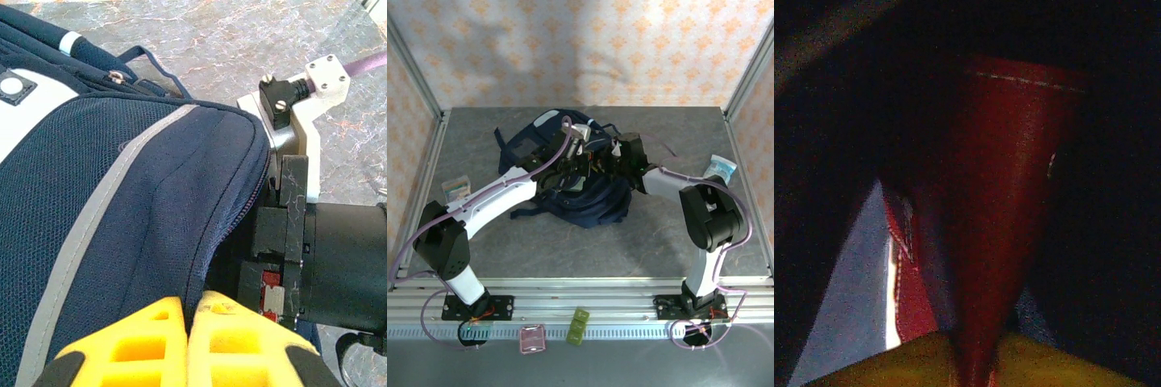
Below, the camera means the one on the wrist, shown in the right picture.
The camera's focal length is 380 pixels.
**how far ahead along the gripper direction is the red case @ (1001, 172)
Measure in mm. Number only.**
7

